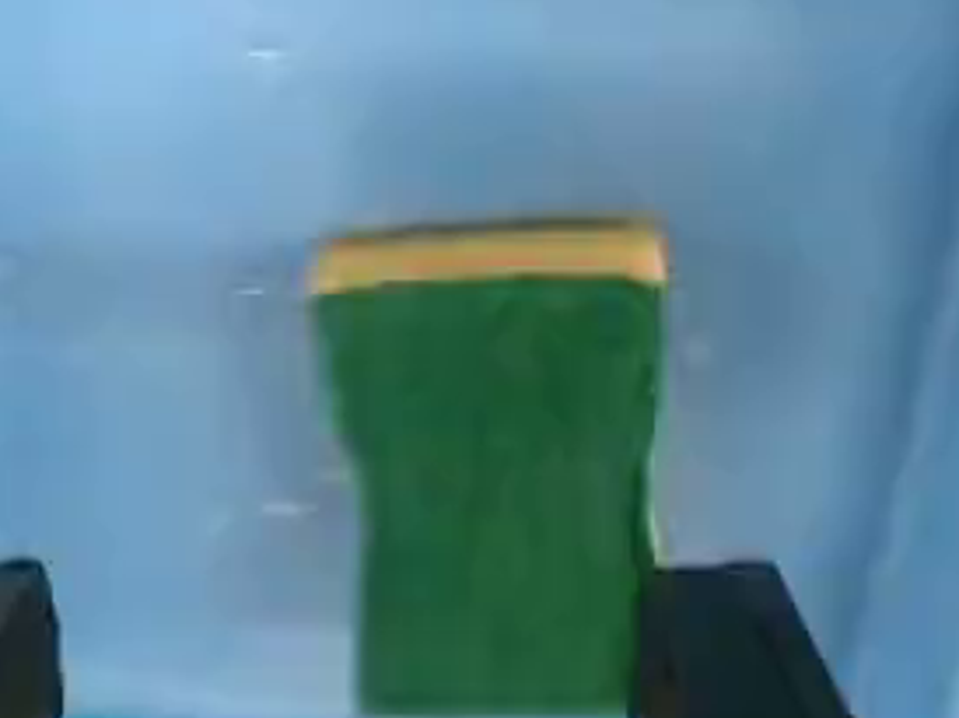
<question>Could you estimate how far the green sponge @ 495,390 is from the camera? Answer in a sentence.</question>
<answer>The image puts the green sponge @ 495,390 at a depth of 268 mm.</answer>
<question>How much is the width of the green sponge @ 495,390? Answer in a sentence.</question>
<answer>Width-wise, the green sponge @ 495,390 comes in at 58 mm.</answer>
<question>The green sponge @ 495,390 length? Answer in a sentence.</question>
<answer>At its longest, the green sponge @ 495,390 measures roughly 106 mm.</answer>
